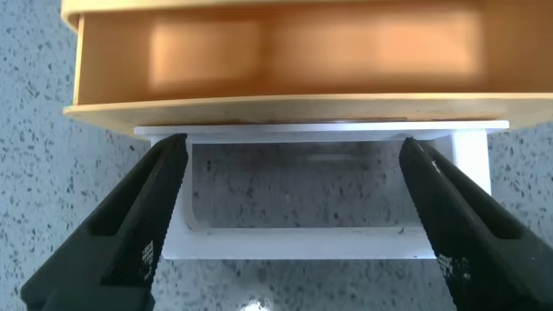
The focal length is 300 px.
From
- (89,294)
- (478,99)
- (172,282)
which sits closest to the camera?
(89,294)

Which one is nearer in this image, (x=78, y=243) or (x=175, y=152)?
(x=78, y=243)

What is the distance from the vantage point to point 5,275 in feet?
0.539

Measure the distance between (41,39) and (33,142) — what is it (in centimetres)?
6.5

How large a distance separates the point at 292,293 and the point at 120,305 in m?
0.118

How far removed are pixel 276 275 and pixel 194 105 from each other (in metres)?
0.108

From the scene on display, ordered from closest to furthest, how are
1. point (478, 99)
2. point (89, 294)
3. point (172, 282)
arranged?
point (89, 294), point (478, 99), point (172, 282)

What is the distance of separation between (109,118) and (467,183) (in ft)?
0.415

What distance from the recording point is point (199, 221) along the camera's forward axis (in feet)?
0.544

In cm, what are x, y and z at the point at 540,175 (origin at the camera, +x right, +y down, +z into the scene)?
(14.8, 1.1, 16.6)

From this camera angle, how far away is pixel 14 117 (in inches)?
6.91

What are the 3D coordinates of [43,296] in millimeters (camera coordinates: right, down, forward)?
(-50, 31, 62)

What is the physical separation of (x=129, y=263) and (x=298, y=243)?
0.235 feet

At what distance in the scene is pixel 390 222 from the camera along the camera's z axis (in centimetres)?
16.4

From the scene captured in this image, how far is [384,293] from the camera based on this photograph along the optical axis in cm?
16.0

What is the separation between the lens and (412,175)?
4.51 inches

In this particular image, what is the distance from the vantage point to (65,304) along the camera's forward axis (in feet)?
0.192

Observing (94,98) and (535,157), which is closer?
(94,98)

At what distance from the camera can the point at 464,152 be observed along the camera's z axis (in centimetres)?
12.8

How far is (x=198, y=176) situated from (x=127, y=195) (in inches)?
3.18

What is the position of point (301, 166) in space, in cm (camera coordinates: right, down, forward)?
(1.4, 0.6, 16.8)

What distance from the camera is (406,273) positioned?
0.161 m

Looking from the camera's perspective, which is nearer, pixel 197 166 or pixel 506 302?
pixel 506 302
